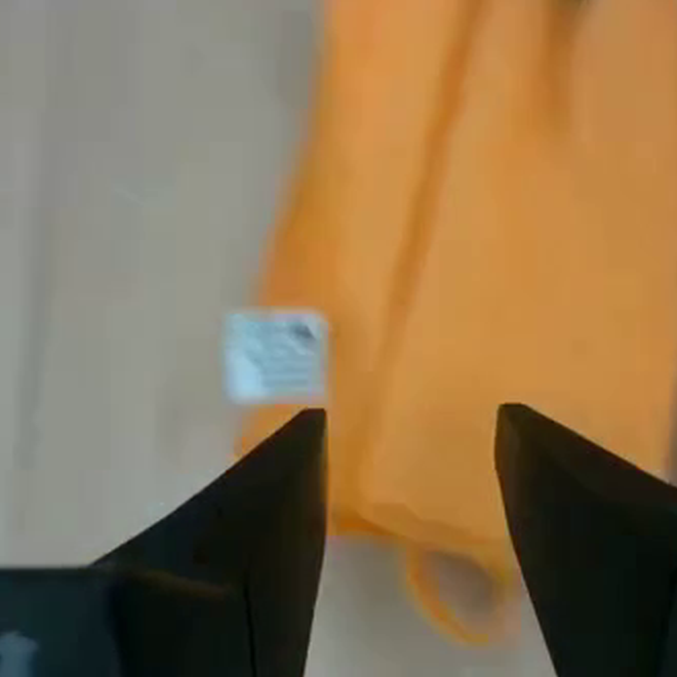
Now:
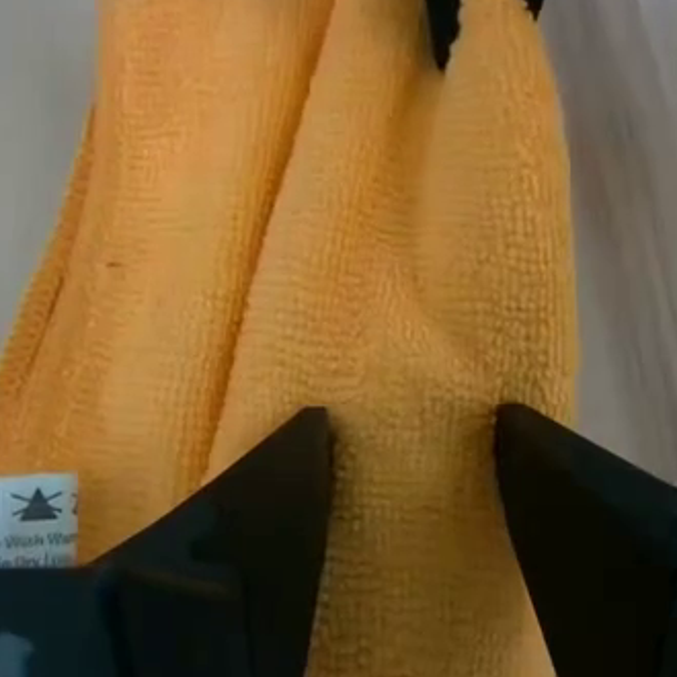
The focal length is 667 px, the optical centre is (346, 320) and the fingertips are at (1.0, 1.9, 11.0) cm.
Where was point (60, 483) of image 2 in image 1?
[316, 321]
